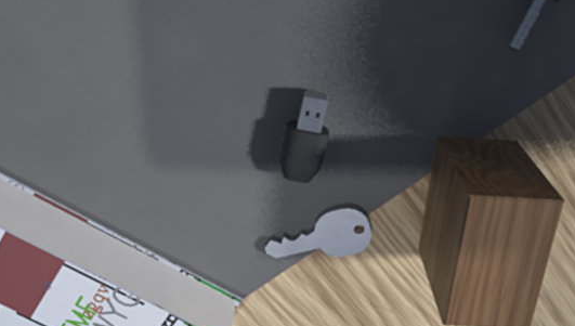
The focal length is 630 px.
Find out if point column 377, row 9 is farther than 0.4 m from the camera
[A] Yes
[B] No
[B] No
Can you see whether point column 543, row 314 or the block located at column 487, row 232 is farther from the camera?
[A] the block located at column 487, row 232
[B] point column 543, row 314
[B] point column 543, row 314
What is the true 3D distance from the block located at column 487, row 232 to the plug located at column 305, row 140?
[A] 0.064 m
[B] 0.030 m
[A] 0.064 m
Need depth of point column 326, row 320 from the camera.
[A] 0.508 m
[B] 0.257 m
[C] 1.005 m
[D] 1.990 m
[B] 0.257 m
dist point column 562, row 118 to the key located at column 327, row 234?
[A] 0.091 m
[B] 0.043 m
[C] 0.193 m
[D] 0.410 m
[A] 0.091 m
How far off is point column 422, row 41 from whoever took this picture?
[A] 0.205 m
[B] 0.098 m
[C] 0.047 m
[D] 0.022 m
[A] 0.205 m
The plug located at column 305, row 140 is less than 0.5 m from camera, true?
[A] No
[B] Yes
[B] Yes
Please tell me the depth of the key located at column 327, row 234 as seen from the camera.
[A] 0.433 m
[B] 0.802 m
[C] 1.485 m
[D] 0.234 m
[D] 0.234 m
